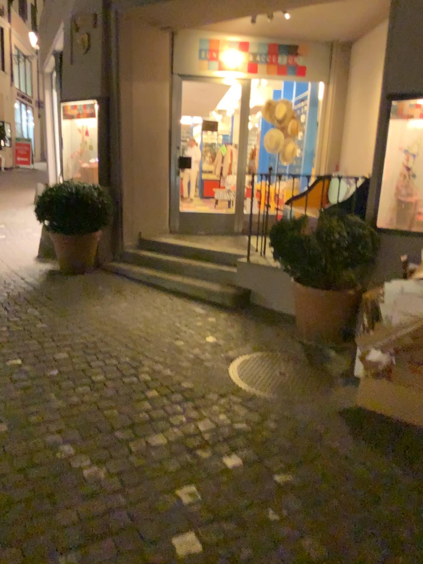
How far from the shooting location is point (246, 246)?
15.5 feet

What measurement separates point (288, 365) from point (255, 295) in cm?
130

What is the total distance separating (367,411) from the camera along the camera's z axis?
2707mm

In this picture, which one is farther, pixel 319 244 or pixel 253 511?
pixel 319 244

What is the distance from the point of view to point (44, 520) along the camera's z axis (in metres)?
1.78

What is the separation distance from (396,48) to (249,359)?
2.47 m

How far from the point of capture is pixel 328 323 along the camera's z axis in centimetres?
362

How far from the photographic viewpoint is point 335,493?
2.05 meters

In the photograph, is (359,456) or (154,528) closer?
(154,528)

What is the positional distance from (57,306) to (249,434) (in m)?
2.27

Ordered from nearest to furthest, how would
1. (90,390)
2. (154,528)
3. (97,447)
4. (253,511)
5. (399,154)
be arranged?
(154,528), (253,511), (97,447), (90,390), (399,154)

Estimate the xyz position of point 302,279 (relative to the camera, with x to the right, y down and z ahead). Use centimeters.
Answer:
(73, 3, 372)

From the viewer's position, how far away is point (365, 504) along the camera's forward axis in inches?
78.2

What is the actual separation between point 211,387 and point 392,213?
1984 millimetres

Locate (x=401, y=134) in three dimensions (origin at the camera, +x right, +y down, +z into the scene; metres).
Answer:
(1.44, -1.07, 3.52)

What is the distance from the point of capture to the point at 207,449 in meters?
2.27

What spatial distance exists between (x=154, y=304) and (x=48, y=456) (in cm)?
234

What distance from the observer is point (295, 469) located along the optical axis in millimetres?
2193

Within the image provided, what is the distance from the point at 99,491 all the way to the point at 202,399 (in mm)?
943

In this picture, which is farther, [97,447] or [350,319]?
[350,319]

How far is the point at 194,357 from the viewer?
336 cm

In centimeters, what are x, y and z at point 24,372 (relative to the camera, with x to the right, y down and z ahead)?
(-116, 60, 290)

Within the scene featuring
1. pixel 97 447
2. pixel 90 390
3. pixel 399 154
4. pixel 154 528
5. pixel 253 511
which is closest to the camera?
pixel 154 528
